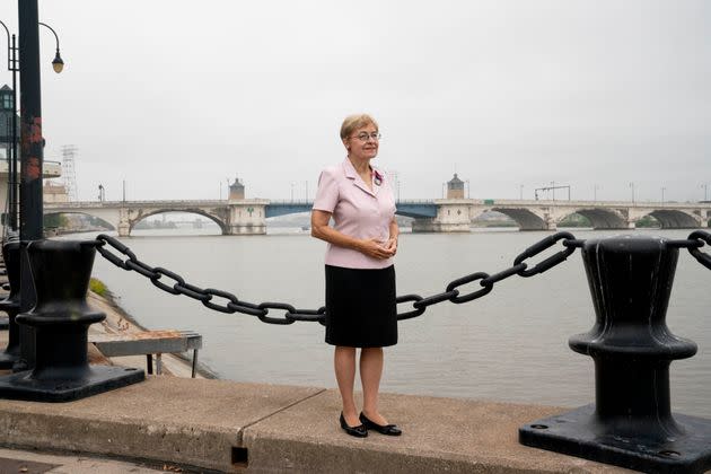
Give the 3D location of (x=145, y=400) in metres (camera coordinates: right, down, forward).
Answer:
(-1.09, 0.84, 3.70)

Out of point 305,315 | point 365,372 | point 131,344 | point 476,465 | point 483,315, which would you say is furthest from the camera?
point 483,315

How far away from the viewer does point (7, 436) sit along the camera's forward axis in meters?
3.54

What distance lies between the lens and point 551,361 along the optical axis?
11930mm

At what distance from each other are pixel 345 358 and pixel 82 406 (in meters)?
1.40

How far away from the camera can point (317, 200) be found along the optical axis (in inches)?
123

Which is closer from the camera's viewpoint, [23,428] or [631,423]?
[631,423]

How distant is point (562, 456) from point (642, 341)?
543mm

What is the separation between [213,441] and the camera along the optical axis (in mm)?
3137

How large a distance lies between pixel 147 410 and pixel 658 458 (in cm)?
228

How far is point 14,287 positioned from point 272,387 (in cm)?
229

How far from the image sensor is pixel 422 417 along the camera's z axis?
336 centimetres

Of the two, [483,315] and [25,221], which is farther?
[483,315]

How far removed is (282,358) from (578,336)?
32.6 ft

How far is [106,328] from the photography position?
420 inches

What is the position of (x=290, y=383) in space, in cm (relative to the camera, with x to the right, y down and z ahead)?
(-97, 218, 1070)

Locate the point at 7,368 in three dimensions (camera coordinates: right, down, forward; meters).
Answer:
(-2.27, 0.86, 4.67)

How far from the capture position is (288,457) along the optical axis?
3018mm

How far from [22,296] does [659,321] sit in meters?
3.64

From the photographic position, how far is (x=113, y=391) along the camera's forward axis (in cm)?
395

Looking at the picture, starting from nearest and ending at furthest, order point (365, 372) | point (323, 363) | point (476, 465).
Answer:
point (476, 465), point (365, 372), point (323, 363)

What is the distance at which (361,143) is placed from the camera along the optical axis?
3.14 m

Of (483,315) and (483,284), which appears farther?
(483,315)
